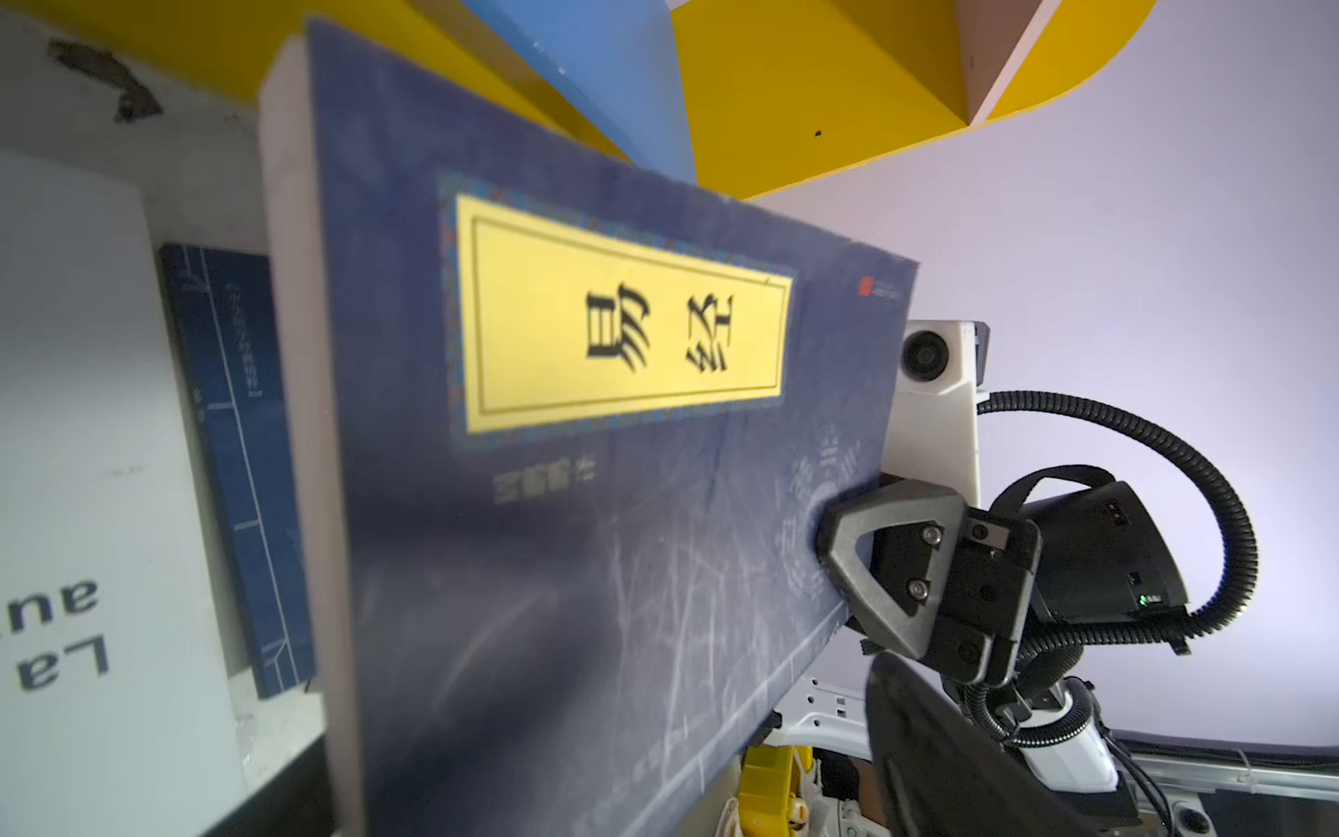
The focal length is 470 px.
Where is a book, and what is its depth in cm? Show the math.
Pixel: (220, 298)
Edges: (212, 249), (307, 680)
Apparent span = √((307 − 212)² + (680 − 249)²) = 441 px
Physical span ≈ 18.6 cm
Depth = focal length × physical span ÷ apparent span = 470 × 18.6 ÷ 441 = 19.8 cm
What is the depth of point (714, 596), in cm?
11.4
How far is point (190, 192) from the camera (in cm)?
21.6
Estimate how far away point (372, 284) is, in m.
0.05
